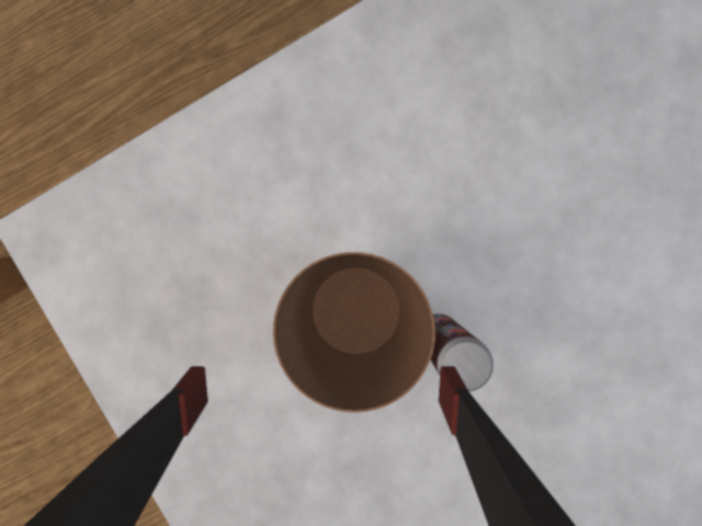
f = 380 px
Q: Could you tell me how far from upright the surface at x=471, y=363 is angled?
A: Approx. 90°
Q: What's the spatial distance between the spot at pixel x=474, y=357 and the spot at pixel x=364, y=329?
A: Approx. 0.17 meters
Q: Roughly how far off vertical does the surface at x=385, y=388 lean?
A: Approx. 4°
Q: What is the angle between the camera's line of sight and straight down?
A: Approx. 3°
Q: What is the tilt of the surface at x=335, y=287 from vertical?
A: Approx. 90°
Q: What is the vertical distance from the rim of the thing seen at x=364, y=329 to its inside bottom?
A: Approx. 0.12 meters
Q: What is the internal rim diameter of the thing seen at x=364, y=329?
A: Approx. 0.15 meters
